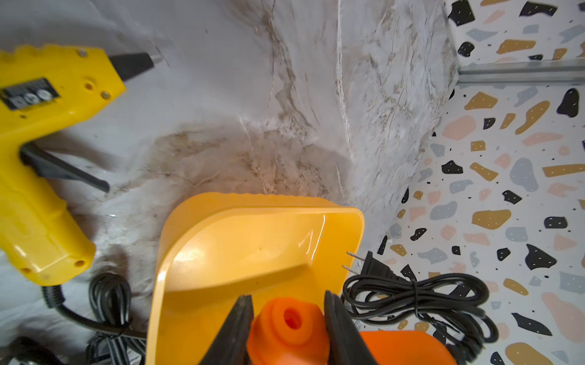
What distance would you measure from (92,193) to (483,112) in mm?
684

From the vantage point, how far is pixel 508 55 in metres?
0.41

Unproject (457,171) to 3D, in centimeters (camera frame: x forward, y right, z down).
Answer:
(48.4, 39.8, -4.2)

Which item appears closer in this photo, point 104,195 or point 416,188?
point 104,195

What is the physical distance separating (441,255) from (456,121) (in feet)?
1.01

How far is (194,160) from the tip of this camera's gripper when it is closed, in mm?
142

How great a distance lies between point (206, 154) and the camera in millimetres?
186

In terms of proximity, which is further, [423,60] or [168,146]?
[423,60]

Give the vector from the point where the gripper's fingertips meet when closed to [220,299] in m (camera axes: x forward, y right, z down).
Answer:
(0.154, -0.083, 0.074)

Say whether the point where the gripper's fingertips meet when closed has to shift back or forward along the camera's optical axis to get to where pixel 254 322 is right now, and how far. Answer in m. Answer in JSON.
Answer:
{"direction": "back", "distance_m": 0.017}

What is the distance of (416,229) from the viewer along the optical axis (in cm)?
52.7

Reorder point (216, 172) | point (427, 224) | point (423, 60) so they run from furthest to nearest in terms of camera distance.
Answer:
point (427, 224)
point (423, 60)
point (216, 172)

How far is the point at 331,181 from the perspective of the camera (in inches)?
12.23

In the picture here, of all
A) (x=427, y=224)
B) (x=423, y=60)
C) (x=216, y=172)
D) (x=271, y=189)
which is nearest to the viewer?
(x=216, y=172)

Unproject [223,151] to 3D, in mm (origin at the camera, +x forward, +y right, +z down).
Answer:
(194, -62, -34)

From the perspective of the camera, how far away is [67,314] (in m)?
0.15

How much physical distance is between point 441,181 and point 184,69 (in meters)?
0.58

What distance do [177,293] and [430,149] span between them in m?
0.61

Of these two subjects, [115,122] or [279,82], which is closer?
[115,122]

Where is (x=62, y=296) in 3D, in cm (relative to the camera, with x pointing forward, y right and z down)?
(14.5, -16.0, 7.1)

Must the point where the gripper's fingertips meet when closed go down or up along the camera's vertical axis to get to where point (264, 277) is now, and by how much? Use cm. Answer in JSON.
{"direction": "down", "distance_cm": 6.4}

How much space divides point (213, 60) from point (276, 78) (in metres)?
0.06

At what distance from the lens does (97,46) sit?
12.6 cm

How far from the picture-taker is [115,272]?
0.17 metres

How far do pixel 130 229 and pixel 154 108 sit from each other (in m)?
0.10

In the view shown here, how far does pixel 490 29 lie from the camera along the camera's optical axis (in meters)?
0.37

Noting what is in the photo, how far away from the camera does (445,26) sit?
1.170 feet
